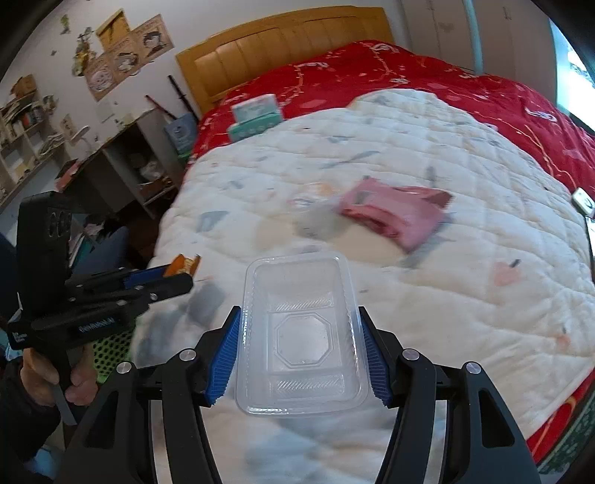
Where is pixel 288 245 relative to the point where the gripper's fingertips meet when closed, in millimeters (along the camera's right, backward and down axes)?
(-11, -118, -45)

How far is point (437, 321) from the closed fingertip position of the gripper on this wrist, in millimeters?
103

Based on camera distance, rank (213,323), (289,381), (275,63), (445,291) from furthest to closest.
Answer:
(275,63) > (213,323) > (445,291) > (289,381)

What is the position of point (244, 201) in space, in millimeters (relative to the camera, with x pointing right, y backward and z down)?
(-75, -320, -75)

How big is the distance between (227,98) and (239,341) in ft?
5.294

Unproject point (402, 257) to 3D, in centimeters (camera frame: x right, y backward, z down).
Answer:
(9.4, -18.8, 0.4)

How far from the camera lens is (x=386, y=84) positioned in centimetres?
68.8

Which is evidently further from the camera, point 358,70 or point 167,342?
point 358,70

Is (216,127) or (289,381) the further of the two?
(216,127)

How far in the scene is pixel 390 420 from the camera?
0.378 feet

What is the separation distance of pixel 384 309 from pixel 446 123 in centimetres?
48.0

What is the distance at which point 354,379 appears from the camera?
3.37 inches

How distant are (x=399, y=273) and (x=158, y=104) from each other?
2.065 metres

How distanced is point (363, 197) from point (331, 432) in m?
0.225

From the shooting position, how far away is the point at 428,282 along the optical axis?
0.161m

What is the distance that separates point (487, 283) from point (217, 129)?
0.871 m

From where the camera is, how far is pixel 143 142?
4.289ft

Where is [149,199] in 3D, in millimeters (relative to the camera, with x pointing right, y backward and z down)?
(-1135, -1463, -417)

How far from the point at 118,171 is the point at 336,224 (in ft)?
5.645

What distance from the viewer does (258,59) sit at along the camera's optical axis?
47.70 inches

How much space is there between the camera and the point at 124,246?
65.2cm

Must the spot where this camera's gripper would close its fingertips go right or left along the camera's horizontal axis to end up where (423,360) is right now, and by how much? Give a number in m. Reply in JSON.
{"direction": "right", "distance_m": 0.044}

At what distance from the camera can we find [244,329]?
110mm

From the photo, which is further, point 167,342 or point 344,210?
point 344,210

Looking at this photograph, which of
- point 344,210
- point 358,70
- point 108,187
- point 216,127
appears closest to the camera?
point 344,210

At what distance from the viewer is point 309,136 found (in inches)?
16.93

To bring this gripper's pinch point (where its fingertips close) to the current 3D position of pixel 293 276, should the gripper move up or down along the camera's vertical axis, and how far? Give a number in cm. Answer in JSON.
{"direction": "up", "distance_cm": 2.4}
